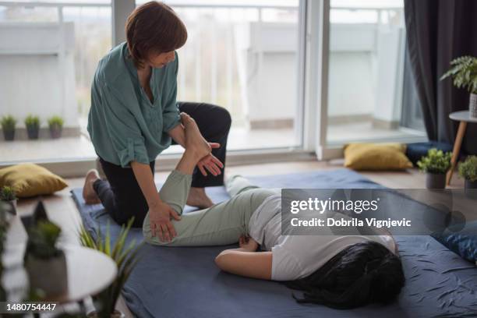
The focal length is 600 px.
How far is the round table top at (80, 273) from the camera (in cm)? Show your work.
Opposite edges: (4, 273), (117, 273)
Actual size ≈ 22.6 cm
Size in pixels = 117 − 4 = 113 px
Distance from the camera = focal length × actual size / size in pixels = 600 × 22.6 / 113 = 120.0 cm
